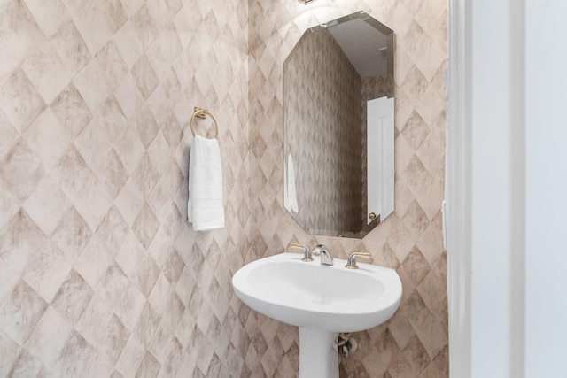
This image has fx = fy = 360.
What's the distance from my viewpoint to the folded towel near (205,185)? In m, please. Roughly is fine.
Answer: 1.4 meters
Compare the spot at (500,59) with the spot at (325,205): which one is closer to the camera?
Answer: the spot at (500,59)
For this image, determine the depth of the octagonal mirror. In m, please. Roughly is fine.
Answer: 1.5 meters
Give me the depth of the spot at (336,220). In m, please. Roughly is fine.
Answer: 1.5 meters
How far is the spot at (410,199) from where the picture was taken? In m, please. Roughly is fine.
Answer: 1.3 meters
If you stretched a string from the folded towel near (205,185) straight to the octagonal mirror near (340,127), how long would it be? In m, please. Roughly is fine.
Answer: 0.6 meters
